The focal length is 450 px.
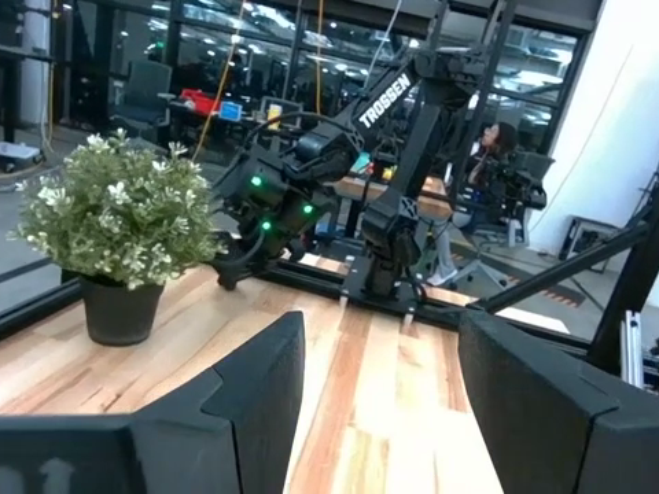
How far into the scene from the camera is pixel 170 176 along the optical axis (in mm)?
449

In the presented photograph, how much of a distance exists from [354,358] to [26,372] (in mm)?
373

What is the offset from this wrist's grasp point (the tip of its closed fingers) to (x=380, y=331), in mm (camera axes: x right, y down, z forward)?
(70, 114, 593)

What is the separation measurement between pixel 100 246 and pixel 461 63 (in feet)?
1.710

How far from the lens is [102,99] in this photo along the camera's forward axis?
183.40 inches

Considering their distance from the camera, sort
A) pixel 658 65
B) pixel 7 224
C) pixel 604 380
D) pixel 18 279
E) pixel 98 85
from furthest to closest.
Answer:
pixel 98 85
pixel 658 65
pixel 7 224
pixel 18 279
pixel 604 380

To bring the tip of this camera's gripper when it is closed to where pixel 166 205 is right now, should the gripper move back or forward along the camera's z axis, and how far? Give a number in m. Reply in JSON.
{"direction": "forward", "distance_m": 0.326}

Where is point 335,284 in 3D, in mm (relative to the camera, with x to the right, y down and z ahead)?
(12, 68, 796)

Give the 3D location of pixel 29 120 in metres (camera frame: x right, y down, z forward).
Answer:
(-2.697, -1.142, 4.021)

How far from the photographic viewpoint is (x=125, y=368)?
47.3cm

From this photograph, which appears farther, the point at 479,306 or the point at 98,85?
the point at 98,85

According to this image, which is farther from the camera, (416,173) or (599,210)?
(599,210)

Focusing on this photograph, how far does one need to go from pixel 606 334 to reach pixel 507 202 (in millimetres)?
1744

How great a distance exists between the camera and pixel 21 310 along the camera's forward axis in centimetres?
50.3

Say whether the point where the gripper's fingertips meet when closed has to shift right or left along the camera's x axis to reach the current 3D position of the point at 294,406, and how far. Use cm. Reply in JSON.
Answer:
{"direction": "left", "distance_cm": 1.9}

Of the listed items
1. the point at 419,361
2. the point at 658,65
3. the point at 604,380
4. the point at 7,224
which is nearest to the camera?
the point at 604,380

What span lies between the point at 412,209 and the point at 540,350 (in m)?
0.623

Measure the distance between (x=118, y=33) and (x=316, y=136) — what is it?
4.897 m

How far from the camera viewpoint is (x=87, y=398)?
41.9cm

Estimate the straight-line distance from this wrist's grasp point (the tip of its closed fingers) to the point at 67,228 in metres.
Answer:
0.381

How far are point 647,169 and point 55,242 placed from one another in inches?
203.35

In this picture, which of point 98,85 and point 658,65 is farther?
point 98,85

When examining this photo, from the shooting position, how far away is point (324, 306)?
74.7 centimetres

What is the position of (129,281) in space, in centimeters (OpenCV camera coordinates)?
(-18.7, 3.3, 41.8)

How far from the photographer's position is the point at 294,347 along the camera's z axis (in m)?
0.088

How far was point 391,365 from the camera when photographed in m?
0.611

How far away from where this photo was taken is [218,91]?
4476 mm
